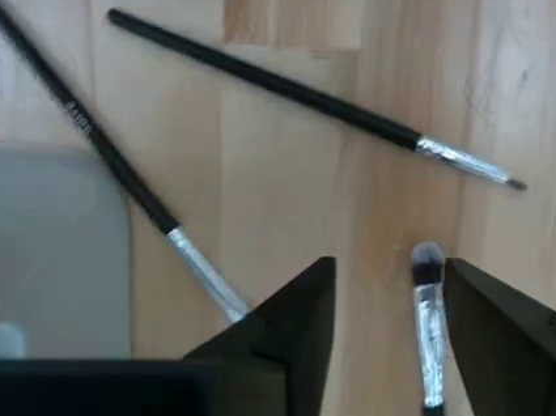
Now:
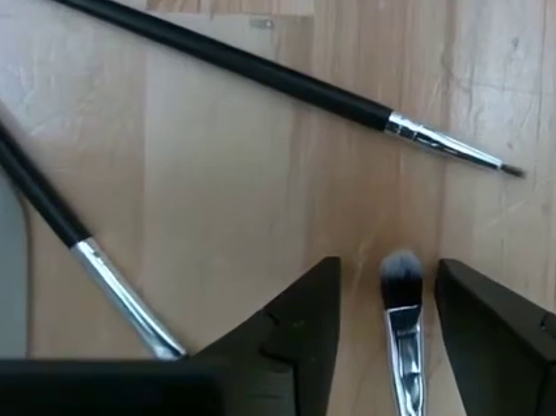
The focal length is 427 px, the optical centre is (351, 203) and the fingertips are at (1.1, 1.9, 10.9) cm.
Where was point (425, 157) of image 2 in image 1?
[449, 170]
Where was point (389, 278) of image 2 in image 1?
[418, 263]
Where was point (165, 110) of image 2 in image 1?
[237, 127]
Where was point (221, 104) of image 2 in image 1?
[283, 124]
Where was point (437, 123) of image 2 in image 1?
[458, 143]
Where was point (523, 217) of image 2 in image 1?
[525, 221]
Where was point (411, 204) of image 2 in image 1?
[436, 207]
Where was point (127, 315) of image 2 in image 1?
[208, 287]
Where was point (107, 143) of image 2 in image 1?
[192, 152]
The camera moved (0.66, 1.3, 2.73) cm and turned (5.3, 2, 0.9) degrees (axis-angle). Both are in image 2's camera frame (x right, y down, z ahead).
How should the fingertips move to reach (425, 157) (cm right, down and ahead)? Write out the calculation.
In image 1: (449, 170)
Lens distortion: small
With the camera's turn undone = (449, 170) rotated by (-5.3, -2, -0.9) degrees = (433, 208)
Parallax in y = 208 − 157 = 51 px
Pixels from centre = 208 − 203 = 5 px
Depth = (focal length × move down − pixels from centre × move ahead) ÷ parallax = (427 × 1.3 − 5 × 2.73) ÷ 51 = (555.1 − 13.65) ÷ 51 = 541.45 ÷ 51 = 10.6 cm
Right of the camera = (x − centre x) × depth ÷ focal length = (425 − 351) × 10.6 ÷ 427 = 1.8 cm
Down from the camera = (y − centre y) × depth ÷ focal length = (157 − 203) × 10.6 ÷ 427 = -1.1 cm
Offset = (right, down, depth) − fingertips = (1.8, -1.1, 10.6) − (1.1, 1.9, 10.9) = (0.7, -3.0, -0.3) cm
Between the fingers? no
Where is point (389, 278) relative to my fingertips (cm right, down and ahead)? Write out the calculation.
In image 1: (418, 263)
Lens distortion: small
With the camera's turn undone = (418, 263) rotated by (-5.3, -2, -0.9) degrees = (405, 303)
Parallax in y = 303 − 278 = 25 px
Pixels from centre = 303 − 203 = 100 px
Depth = (focal length × move down − pixels from centre × move ahead) ÷ parallax = (427 × 1.3 − 100 × 2.73) ÷ 25 = (555.1 − 273) ÷ 25 = 282.1 ÷ 25 = 11.3 cm
Right of the camera = (x − centre x) × depth ÷ focal length = (389 − 351) × 11.3 ÷ 427 = 1.0 cm
Down from the camera = (y − centre y) × depth ÷ focal length = (278 − 203) × 11.3 ÷ 427 = 2.0 cm
Offset = (right, down, depth) − fingertips = (1.0, 2.0, 11.3) − (1.1, 1.9, 10.9) = (-0.1, 0.1, 0.4) cm
Between the fingers? yes
